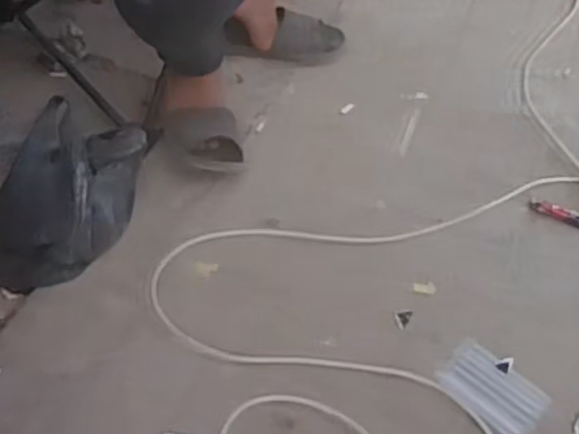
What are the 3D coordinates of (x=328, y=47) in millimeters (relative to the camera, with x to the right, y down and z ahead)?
(71, -308, 1391)

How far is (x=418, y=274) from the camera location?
3.578ft

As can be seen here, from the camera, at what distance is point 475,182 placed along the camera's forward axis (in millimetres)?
1218

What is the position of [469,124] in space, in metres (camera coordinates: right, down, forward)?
(0.303, -0.157, 1.297)

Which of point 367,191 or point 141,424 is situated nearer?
point 141,424

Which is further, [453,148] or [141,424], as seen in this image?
[453,148]

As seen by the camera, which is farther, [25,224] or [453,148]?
[453,148]

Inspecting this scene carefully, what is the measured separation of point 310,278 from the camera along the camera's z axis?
107.1 centimetres

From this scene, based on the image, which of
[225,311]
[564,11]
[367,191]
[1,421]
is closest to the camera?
[1,421]

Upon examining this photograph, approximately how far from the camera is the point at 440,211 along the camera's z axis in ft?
3.88

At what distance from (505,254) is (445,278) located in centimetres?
10.8

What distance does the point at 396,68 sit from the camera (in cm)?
139.0

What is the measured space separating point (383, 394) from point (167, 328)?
0.28m

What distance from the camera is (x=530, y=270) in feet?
3.63

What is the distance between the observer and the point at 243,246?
1111 millimetres

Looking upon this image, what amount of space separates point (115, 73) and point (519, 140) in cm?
70.5

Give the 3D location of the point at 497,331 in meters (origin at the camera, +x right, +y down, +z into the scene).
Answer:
(0.275, 0.151, 1.030)

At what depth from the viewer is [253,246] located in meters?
1.11

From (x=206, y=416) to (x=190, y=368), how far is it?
0.212ft

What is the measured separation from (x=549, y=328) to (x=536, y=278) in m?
0.08

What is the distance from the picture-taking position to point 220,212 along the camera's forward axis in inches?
46.60

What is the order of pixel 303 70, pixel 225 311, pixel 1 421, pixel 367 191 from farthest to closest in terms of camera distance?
pixel 303 70
pixel 367 191
pixel 225 311
pixel 1 421

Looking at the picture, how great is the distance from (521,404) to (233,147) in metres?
0.55
